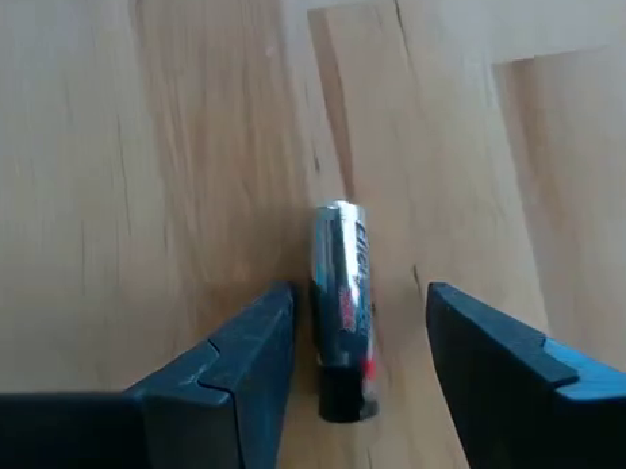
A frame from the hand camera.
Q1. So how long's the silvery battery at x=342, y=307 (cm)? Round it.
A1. 5 centimeters

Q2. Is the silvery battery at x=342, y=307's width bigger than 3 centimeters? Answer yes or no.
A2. no

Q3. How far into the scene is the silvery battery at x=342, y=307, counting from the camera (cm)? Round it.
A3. 10 centimeters

